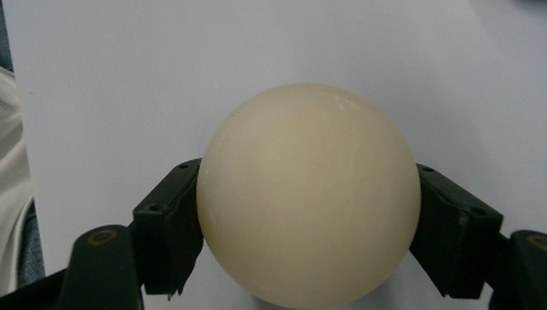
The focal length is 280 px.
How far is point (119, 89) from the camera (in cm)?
13.5
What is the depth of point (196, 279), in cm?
11.5
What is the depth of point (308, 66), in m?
0.132
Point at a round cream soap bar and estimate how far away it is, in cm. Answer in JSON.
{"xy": [308, 182], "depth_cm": 6.7}
